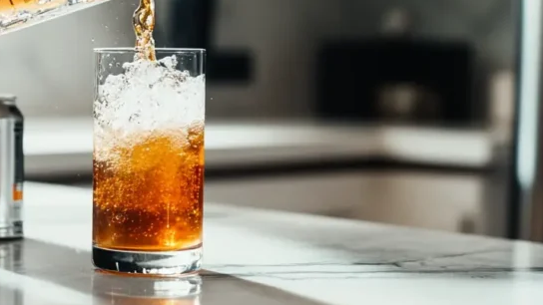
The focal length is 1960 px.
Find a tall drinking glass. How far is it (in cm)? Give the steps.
Location: (149, 161)
Edge pixels: (145, 272), (158, 49)
Apparent size = sqrt((158 - 145)^2 + (272 - 49)^2) = 223 px
Real size: about 14.1 cm
Depth = focal length * real size / apparent size = 1960 * 14.1 / 223 = 123.9 cm
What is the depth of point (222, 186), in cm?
264.4
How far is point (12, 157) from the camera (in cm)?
137.5
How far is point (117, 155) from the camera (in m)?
1.237
